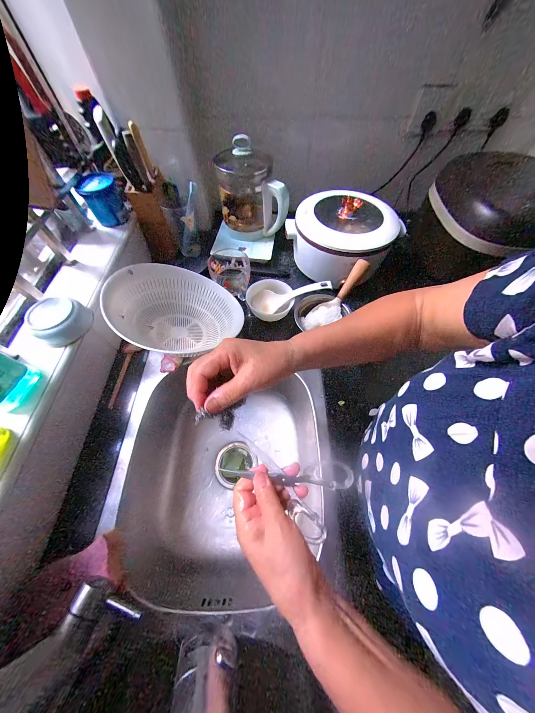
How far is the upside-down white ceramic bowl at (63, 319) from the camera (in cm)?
41.9
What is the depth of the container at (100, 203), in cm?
57.3
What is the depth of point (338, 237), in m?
0.54
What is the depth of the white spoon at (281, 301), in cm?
55.1
